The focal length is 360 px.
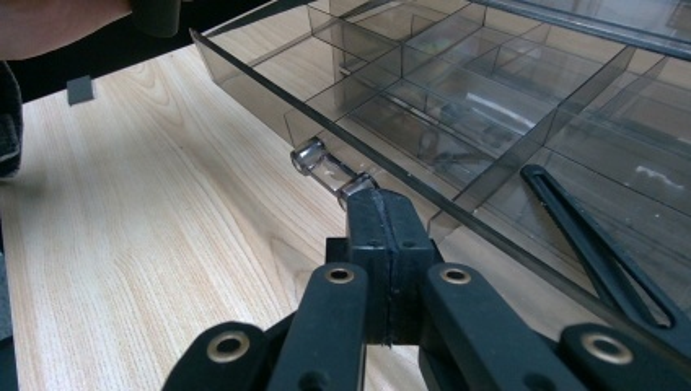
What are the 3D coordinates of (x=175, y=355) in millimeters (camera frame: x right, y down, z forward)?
(-77, 73, 160)

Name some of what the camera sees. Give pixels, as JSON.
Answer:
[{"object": "clear drawer handle", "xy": [325, 168]}, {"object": "divided drawer", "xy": [455, 105]}]

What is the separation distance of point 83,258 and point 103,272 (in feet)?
0.063

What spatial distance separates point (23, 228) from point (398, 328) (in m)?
0.252

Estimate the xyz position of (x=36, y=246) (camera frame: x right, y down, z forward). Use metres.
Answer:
(-0.182, 0.031, 0.207)

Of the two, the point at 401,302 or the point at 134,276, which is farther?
the point at 134,276

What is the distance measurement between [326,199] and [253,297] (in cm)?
7.1

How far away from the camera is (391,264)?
3.10 inches

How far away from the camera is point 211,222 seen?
0.691 feet

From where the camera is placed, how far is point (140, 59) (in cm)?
37.7

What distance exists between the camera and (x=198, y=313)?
0.565 feet

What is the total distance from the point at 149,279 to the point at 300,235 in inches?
3.28

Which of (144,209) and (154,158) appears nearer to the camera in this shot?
(144,209)

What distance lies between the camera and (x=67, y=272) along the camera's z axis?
0.194m

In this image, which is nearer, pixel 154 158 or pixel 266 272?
pixel 266 272

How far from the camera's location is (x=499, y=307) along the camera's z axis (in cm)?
6.1

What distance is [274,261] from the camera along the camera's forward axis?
190mm

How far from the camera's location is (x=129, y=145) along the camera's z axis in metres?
0.266
